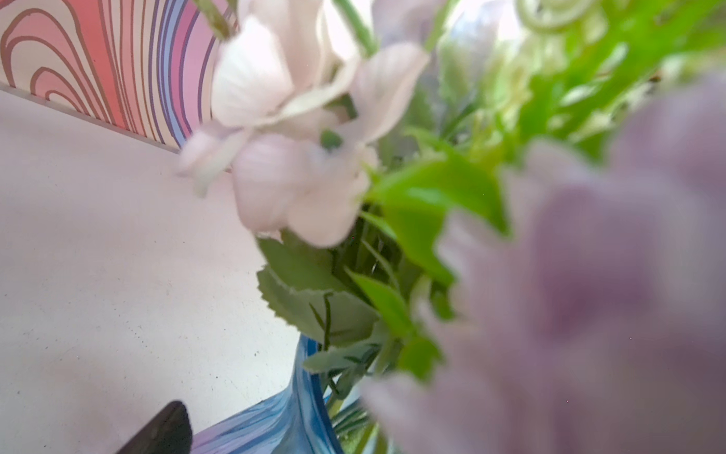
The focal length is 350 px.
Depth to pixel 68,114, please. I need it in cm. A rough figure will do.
42

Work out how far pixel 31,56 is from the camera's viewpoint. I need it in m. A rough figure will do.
0.37

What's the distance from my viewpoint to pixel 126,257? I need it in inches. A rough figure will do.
13

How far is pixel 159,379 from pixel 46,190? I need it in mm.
208

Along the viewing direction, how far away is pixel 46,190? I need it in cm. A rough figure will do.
32

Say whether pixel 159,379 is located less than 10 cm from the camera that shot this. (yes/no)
No.

